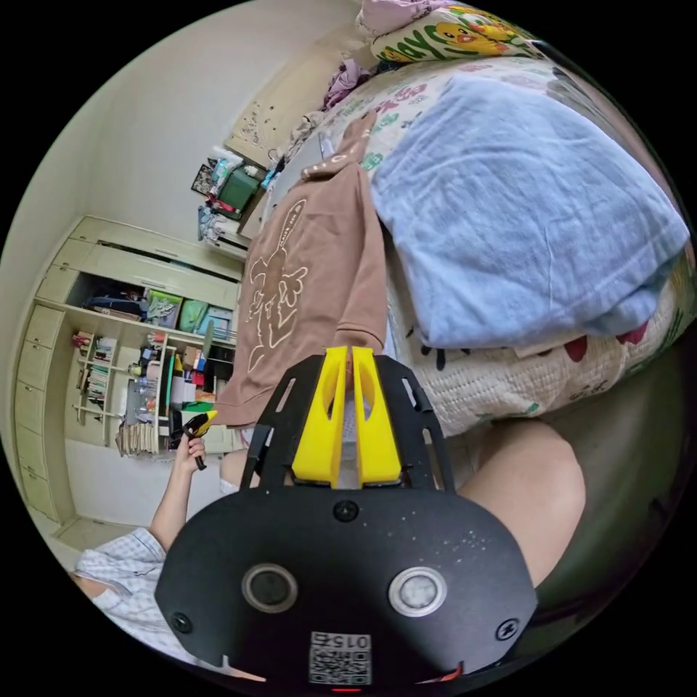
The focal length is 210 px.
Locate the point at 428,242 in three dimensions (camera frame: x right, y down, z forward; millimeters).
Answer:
(74, -106, 173)

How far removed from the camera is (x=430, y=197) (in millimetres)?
166

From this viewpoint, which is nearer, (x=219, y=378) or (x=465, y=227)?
(x=465, y=227)

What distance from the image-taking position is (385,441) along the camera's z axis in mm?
69

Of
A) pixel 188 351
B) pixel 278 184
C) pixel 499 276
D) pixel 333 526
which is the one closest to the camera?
pixel 333 526

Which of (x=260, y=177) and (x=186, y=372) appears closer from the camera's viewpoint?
(x=260, y=177)

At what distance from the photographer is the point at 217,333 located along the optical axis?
78.92 inches

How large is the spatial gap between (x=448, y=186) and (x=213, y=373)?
8.358 feet

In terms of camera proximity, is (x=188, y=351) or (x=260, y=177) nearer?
(x=260, y=177)

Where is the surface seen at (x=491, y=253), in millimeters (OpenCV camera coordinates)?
(112, -79, 128)

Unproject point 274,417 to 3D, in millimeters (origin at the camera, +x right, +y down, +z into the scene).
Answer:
(-30, 25, 77)

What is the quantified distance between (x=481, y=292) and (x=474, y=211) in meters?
0.075

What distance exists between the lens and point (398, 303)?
0.232 meters

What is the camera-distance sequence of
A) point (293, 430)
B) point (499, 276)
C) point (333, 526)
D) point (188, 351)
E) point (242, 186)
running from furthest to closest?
point (188, 351)
point (242, 186)
point (499, 276)
point (293, 430)
point (333, 526)

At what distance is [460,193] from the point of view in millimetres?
140

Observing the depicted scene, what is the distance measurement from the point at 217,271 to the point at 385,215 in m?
2.558

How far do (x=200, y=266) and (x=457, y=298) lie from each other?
2.672m

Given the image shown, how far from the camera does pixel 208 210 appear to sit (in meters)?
1.348

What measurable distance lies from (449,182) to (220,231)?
2072 mm

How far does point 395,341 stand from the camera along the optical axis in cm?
23.4

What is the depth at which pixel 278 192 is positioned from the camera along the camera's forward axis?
87.9cm

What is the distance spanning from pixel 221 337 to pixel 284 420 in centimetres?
242.8

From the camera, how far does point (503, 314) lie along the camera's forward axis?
12.9 centimetres
